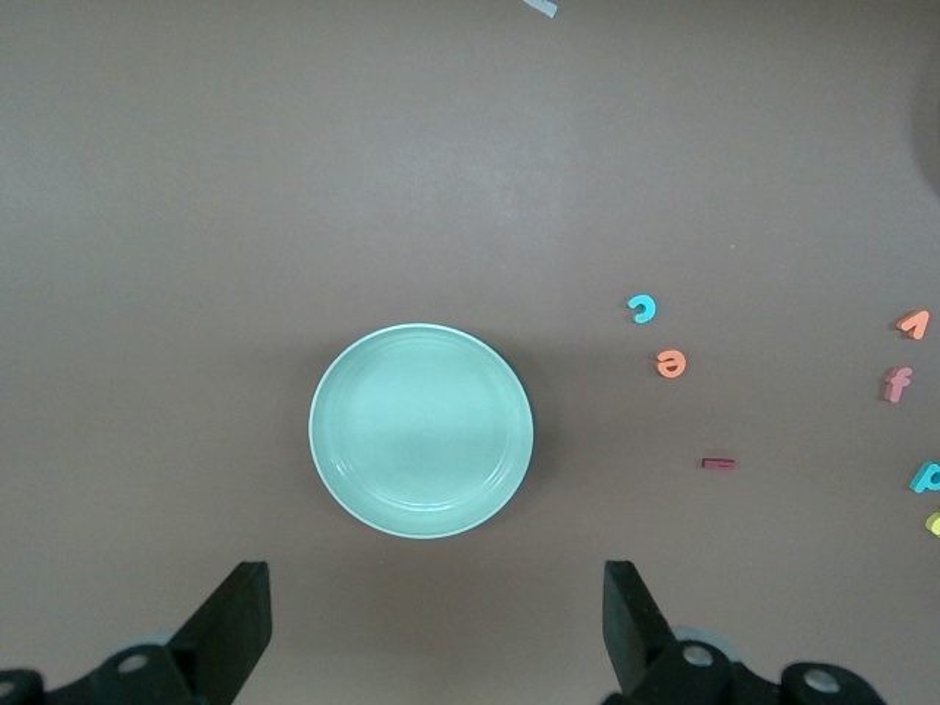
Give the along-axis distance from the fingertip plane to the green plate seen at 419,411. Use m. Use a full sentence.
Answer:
Along the gripper's pointing direction, the green plate seen at 419,411 lies ahead of the fingertips by 0.356 m.
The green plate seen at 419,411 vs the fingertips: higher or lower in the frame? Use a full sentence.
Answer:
The green plate seen at 419,411 is higher in the frame.
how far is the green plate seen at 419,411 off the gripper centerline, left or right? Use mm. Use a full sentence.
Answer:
Seen from the wrist camera, the green plate seen at 419,411 is offset from the fingertips by 41 mm left.
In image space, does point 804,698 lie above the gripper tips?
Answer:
No.
